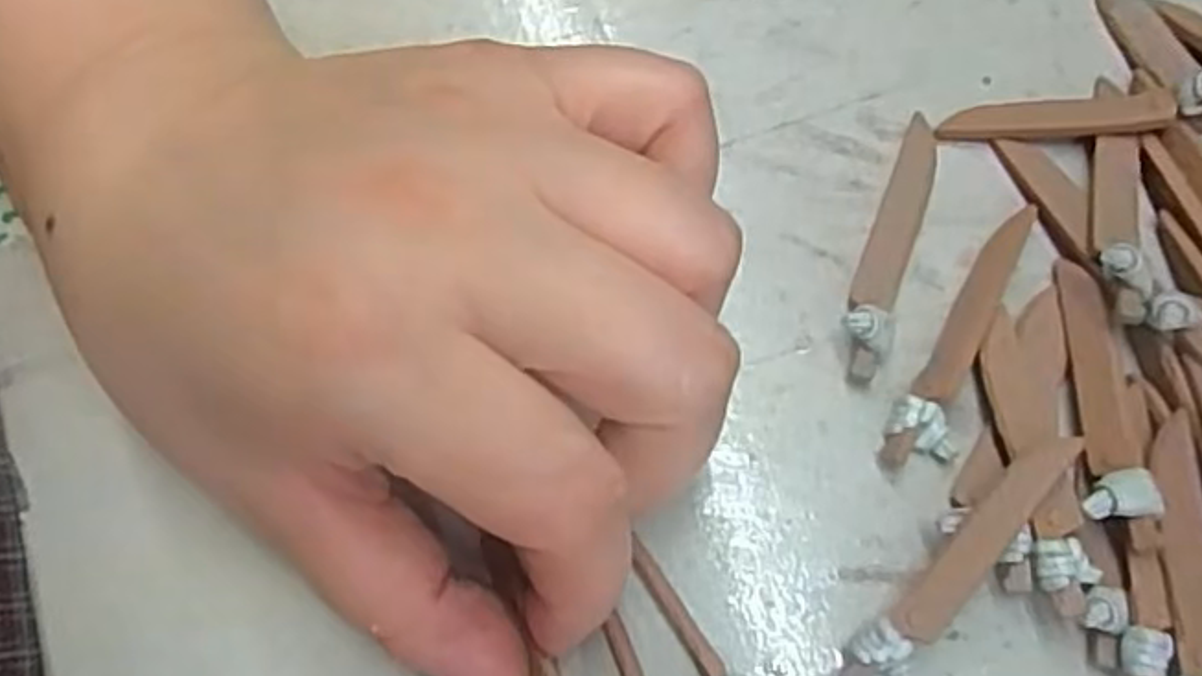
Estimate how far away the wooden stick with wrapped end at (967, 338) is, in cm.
21.1
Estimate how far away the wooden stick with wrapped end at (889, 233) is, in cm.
21.5
